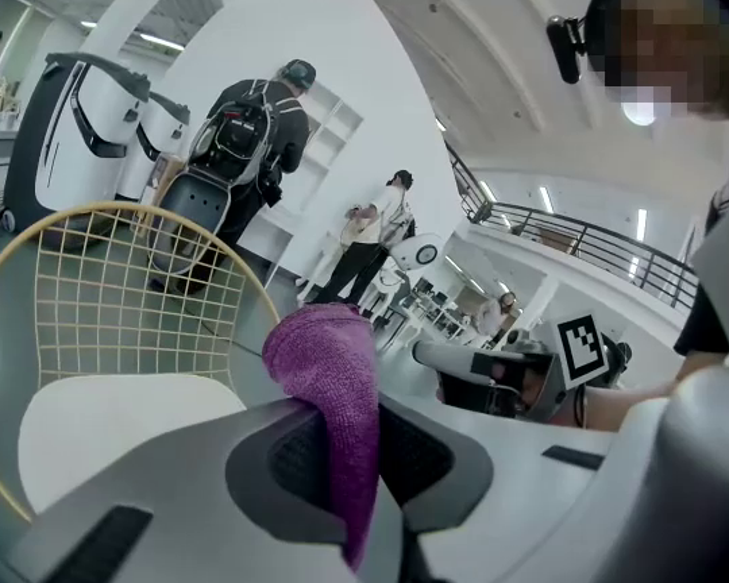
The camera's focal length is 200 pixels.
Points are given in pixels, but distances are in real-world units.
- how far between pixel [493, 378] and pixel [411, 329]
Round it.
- 262 cm
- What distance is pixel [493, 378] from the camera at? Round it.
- 18 cm
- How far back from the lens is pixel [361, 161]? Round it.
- 194 cm
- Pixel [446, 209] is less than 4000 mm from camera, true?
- yep
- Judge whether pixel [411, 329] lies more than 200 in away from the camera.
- nope
